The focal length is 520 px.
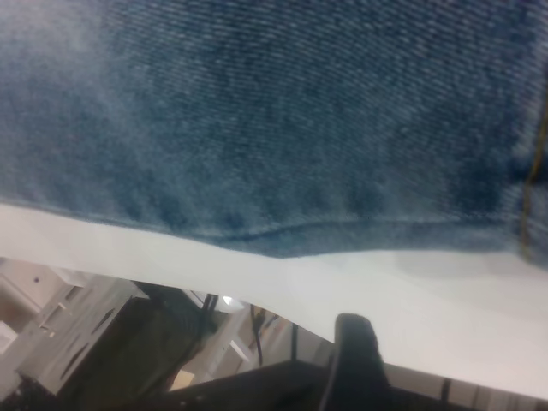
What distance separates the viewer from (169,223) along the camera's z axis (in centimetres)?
13.8

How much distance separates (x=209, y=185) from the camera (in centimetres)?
12.2

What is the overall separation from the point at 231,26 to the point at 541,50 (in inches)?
1.92

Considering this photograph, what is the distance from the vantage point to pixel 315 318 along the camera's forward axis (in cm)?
18.2

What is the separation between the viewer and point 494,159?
0.086 metres

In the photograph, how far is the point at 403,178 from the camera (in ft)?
0.318

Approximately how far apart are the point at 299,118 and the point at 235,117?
0.014 metres

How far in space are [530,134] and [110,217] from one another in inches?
4.42

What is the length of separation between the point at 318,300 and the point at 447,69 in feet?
0.345

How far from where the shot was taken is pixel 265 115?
0.335 feet

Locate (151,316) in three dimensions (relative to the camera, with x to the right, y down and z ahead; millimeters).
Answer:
(-299, 269, 1322)

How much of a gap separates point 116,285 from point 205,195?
4.393 feet

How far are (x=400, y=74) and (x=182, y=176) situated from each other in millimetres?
60

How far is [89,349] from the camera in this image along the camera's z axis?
1.302m

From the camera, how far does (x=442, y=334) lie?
152mm

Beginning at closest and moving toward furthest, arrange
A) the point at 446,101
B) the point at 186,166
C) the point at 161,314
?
the point at 446,101, the point at 186,166, the point at 161,314

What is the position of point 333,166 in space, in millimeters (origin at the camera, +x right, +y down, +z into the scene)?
(13, -9, 104)

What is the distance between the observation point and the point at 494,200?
91 millimetres

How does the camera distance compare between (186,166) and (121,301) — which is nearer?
(186,166)

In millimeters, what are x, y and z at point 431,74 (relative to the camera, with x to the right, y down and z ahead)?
(25, -21, 82)

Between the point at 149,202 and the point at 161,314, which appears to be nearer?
the point at 149,202

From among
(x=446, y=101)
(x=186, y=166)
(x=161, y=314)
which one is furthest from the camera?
(x=161, y=314)
